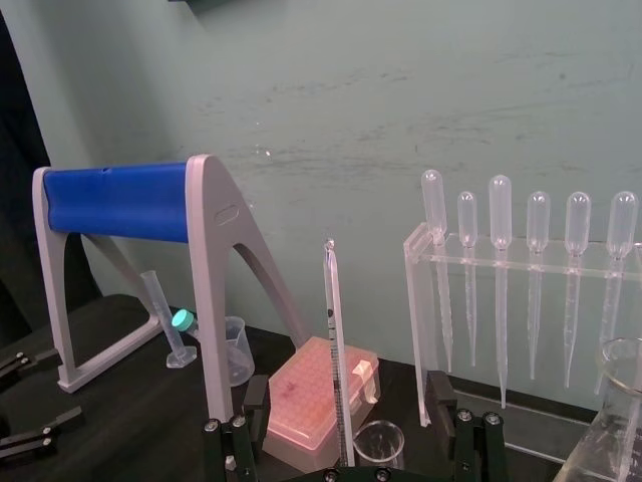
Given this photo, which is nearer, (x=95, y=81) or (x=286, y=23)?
(x=286, y=23)

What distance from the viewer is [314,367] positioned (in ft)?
1.298

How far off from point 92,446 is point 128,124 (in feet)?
2.600

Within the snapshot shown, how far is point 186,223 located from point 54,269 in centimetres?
26.3

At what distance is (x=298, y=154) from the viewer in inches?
28.93

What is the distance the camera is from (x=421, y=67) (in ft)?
1.819

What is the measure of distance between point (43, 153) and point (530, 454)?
1184 mm

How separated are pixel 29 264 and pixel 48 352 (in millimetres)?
513

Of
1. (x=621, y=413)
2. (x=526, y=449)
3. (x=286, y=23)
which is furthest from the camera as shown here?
(x=286, y=23)

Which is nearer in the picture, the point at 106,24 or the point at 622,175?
the point at 622,175

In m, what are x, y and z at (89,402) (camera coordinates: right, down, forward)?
(-0.294, 0.194, 0.490)

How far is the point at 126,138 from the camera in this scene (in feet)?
3.291

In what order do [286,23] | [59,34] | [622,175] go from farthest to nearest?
[59,34], [286,23], [622,175]

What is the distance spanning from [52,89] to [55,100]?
0.098 feet

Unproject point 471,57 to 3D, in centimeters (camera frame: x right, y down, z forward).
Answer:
(19.3, -25.0, 51.6)

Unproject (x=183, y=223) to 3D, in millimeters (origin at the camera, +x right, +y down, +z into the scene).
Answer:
(-122, -21, 339)

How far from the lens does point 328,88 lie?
0.646 metres

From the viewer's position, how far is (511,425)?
349 mm

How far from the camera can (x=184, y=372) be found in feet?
1.683

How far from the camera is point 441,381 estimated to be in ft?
0.547

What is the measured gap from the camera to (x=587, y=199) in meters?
0.243

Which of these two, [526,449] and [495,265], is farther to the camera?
[526,449]

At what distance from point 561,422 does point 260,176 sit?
65.2 cm
